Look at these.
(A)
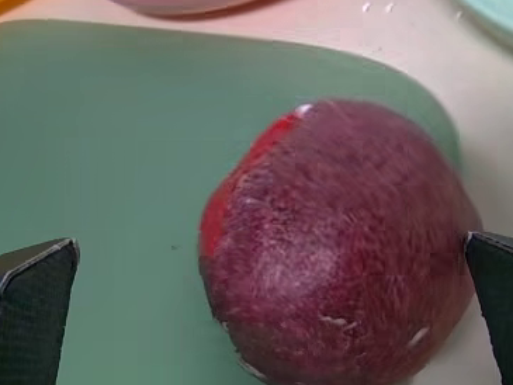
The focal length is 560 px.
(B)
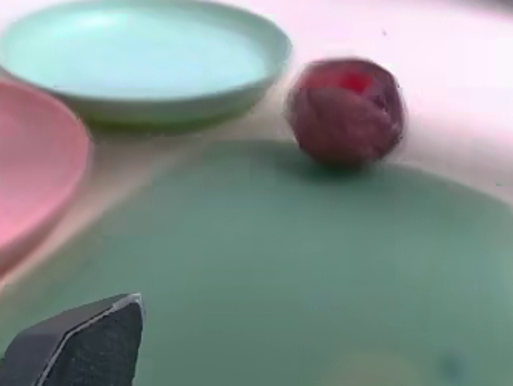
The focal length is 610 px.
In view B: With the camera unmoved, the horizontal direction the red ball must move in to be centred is left.
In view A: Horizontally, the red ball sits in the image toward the right.
